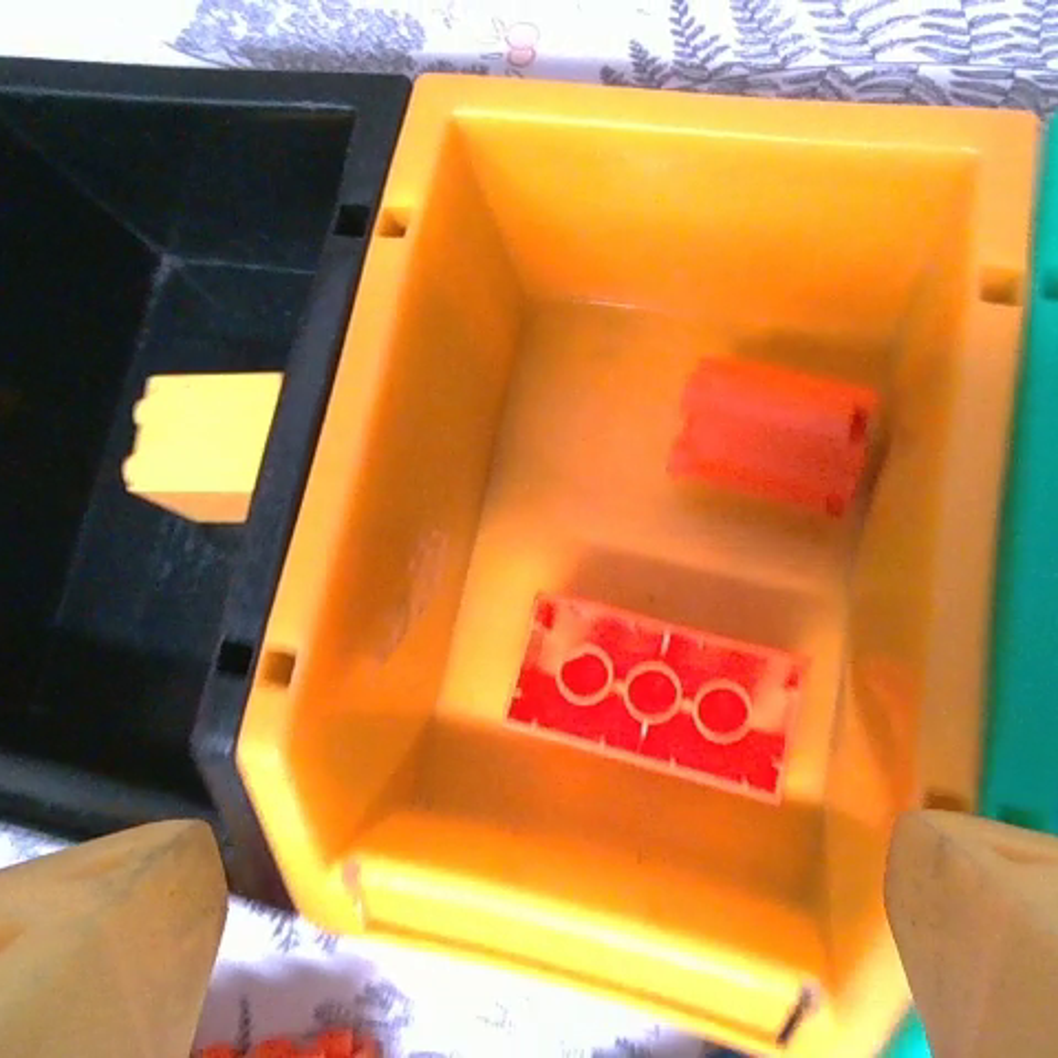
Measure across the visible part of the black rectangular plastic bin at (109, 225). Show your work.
True size: about 18.0 cm
Edges: (31, 824), (146, 68)
Size in the image = sqrt((146 - 31)^2 + (824 - 68)^2) = 765 px
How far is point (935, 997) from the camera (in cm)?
8.4
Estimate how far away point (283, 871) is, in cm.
17.6
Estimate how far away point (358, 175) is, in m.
0.174
